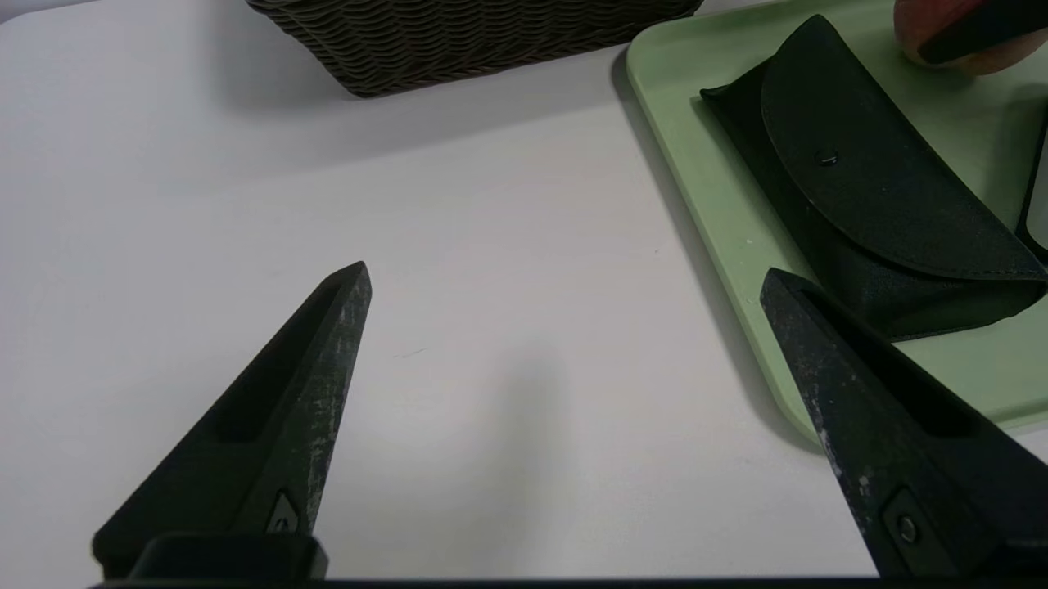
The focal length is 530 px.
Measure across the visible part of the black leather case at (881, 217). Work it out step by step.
Actual size ≈ 16.2 cm
Edge pixels: (752, 70), (976, 326)
Size in pixels = √((976 - 752)² + (326 - 70)²) = 340 px
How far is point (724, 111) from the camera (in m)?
0.287
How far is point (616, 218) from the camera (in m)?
0.275
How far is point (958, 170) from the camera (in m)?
0.274
